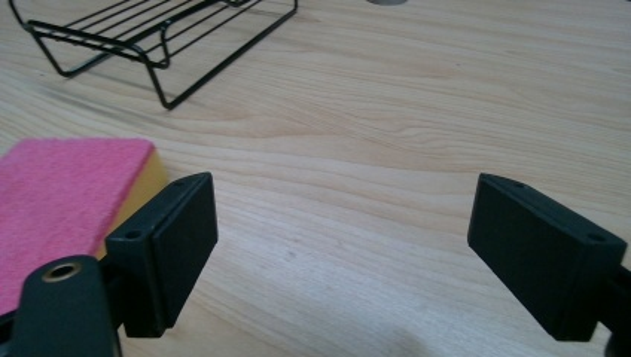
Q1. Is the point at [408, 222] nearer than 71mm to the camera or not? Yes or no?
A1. No.

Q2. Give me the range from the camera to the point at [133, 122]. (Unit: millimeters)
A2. Measured from the camera, the point at [133, 122] is 215mm away.

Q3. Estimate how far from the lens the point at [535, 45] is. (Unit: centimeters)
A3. Along the camera's viewing axis, the point at [535, 45] is 28.3cm out.

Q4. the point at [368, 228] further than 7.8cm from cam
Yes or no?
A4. Yes.

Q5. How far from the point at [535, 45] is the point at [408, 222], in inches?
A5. The real-world distance between the point at [408, 222] and the point at [535, 45] is approximately 9.4in.

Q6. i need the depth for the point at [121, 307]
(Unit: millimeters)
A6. The point at [121, 307] is at a depth of 63mm.

